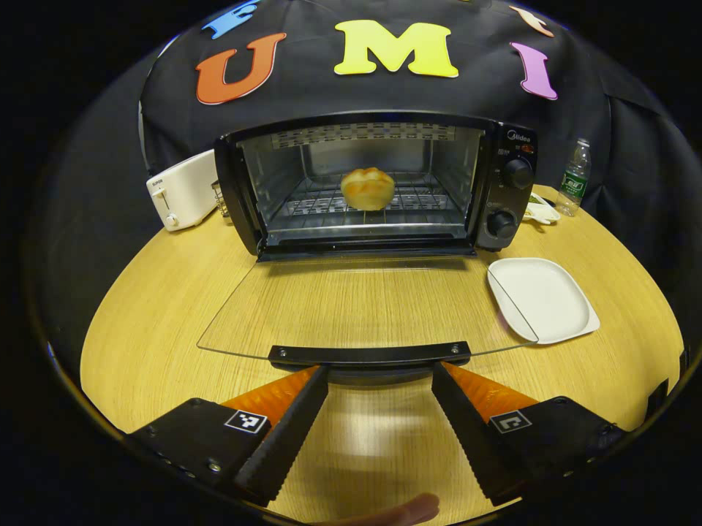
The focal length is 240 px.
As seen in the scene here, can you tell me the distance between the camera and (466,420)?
7.1 cm

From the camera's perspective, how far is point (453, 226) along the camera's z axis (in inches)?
9.87

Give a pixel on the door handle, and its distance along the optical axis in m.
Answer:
(368,353), 0.147 m

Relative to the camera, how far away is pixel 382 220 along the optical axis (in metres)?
0.30

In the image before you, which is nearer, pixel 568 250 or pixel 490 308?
pixel 490 308

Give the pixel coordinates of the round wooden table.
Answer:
[160,307]

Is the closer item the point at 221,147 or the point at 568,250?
the point at 221,147

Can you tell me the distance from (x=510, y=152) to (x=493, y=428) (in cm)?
24.5

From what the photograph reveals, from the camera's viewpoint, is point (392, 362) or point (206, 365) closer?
point (392, 362)

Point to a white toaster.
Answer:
(183,190)

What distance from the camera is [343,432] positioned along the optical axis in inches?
5.38

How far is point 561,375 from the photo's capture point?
4.96 inches

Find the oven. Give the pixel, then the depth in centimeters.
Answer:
(414, 157), 38.1 centimeters

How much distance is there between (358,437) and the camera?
0.432 feet

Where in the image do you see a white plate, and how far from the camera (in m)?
(542, 298), 0.196 m

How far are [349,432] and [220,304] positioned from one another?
0.22m

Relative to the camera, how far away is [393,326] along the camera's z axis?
21.0cm

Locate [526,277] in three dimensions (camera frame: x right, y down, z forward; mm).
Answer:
(208, 20, 223)

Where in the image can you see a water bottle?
(575, 177)

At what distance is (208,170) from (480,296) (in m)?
0.59

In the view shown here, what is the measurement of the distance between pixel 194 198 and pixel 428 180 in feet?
1.55

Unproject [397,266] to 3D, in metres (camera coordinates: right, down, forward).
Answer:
(0.055, 0.004, 0.272)

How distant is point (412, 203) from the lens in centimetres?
32.2
